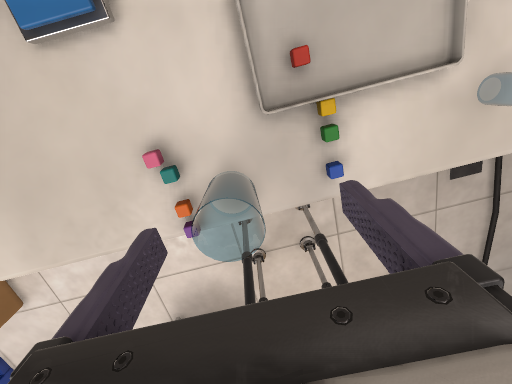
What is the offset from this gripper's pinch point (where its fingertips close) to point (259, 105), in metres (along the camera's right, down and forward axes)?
(0.009, -0.137, 0.198)

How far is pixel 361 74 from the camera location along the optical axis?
0.35 m

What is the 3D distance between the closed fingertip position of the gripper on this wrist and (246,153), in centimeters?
25.2

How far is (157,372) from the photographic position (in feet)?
0.17

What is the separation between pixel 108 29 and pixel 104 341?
0.39 meters

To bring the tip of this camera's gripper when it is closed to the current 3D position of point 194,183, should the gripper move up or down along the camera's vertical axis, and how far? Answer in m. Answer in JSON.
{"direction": "up", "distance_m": 0.030}

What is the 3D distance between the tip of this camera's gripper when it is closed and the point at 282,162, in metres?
0.26

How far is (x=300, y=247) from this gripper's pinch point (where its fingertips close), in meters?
1.46

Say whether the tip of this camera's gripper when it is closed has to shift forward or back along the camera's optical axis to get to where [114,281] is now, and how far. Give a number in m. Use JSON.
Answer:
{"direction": "back", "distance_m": 0.042}

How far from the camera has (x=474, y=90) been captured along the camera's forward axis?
37.6cm

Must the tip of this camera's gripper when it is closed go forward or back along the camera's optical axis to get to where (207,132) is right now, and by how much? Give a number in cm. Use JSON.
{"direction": "forward", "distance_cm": 22.4}

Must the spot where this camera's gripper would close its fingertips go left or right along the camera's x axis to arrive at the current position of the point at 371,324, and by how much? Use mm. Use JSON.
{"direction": "right", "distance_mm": 27}

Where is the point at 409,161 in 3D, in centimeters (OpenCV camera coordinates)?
(25.3, -5.0, 41.3)

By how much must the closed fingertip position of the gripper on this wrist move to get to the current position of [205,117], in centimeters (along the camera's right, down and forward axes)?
(-7.0, -12.6, 21.6)

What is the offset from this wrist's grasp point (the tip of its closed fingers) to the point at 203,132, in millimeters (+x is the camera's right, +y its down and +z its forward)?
(-75, -106, 223)

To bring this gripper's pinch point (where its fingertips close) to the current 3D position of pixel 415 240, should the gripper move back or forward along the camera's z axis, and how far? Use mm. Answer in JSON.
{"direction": "back", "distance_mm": 65}

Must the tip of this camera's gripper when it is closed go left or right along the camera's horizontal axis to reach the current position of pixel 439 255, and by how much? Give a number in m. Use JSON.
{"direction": "right", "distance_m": 0.061}

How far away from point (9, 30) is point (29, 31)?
3.7cm

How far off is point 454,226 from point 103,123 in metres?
1.91

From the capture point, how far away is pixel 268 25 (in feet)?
1.07
